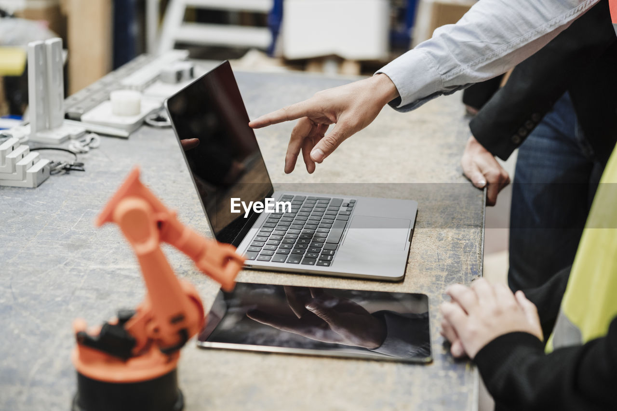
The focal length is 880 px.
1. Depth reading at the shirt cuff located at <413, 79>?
Looks like 118.0 cm.
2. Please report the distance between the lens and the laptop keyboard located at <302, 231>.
It's about 110.8 cm away.
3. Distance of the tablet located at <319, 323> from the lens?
Maybe 93.5 cm.
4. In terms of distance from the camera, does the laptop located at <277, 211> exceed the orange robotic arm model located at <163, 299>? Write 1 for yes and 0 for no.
1
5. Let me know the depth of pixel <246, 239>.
Maybe 108.1 cm.
